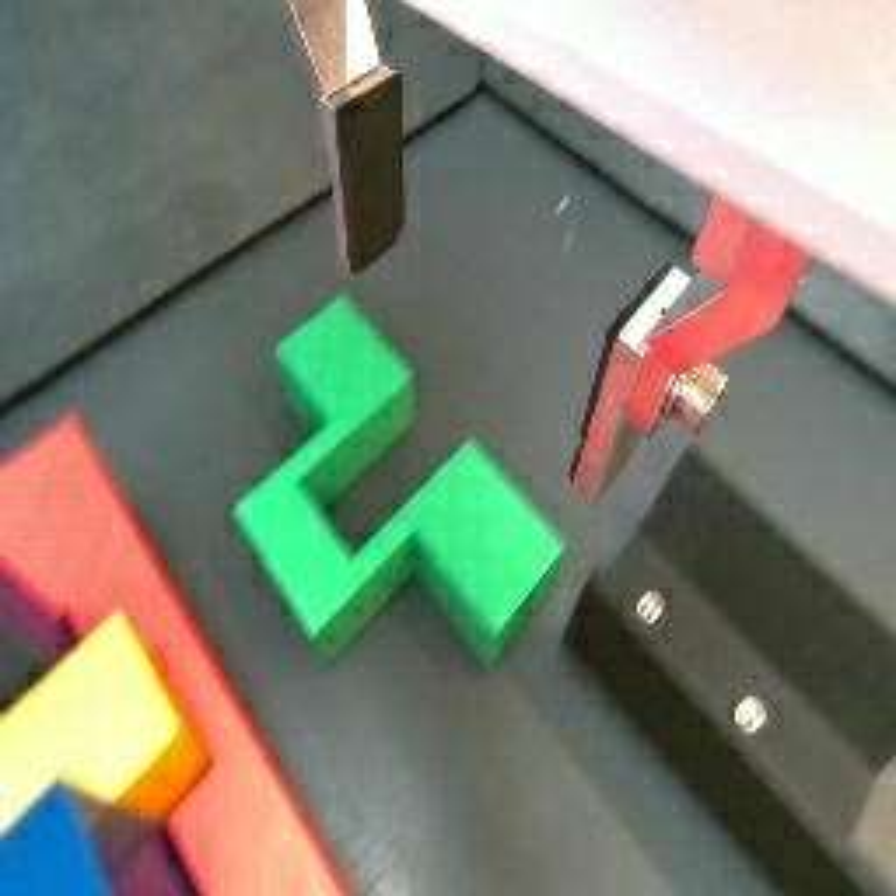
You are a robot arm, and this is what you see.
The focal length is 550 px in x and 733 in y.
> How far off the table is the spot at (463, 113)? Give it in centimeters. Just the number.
0.0
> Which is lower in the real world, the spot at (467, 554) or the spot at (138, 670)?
spot at (467, 554)
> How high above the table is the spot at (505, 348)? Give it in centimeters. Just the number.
0.0
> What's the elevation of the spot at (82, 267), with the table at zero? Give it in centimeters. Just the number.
3.0
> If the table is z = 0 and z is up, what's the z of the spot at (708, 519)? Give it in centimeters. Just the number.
2.6
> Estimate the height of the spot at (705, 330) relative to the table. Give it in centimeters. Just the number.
17.0
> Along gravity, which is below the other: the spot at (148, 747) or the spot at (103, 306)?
spot at (103, 306)
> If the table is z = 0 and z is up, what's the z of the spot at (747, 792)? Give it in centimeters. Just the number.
3.2
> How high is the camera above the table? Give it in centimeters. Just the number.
24.3
